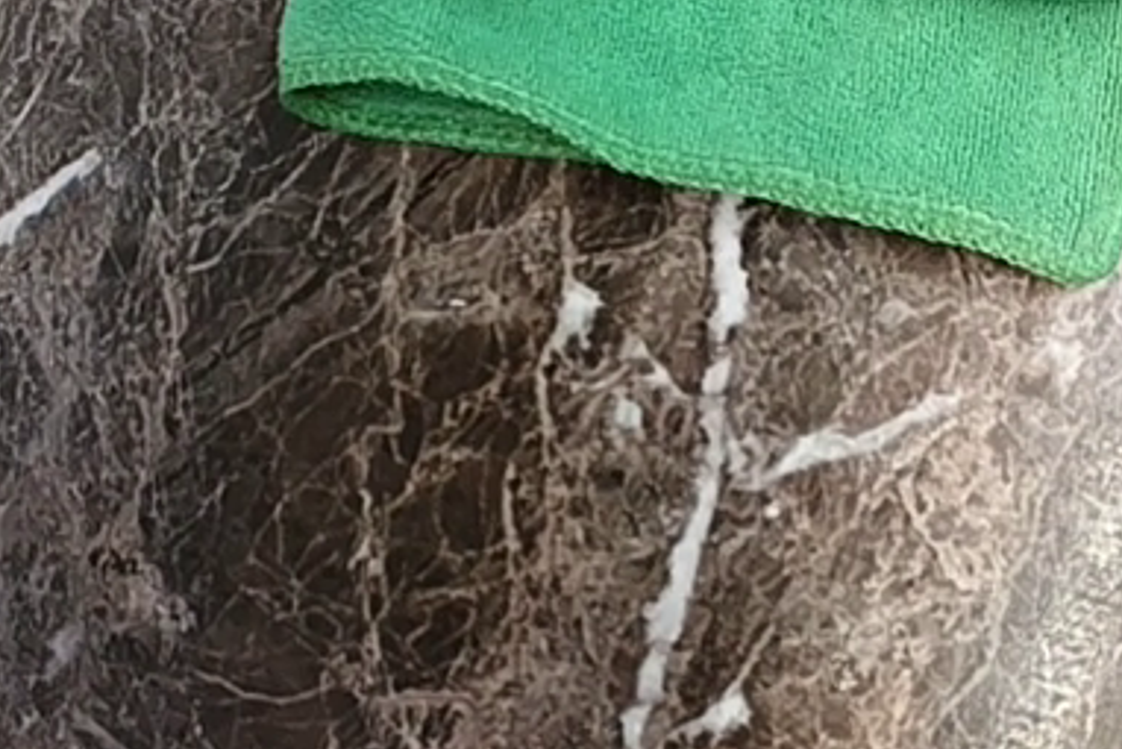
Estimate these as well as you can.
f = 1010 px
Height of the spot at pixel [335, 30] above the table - 2 cm.
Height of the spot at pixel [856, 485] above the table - 0 cm.
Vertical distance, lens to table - 16 cm.
